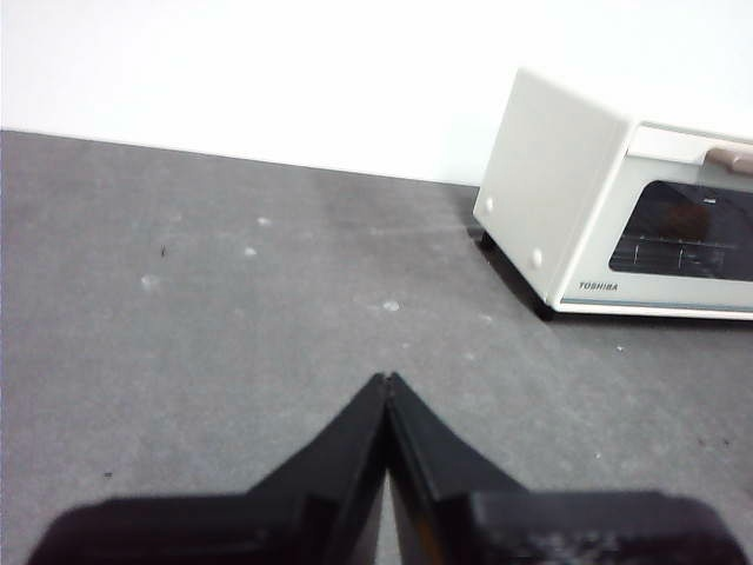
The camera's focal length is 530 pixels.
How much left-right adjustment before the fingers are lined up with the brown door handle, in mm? 268 millimeters right
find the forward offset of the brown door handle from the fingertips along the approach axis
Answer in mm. 317 millimeters
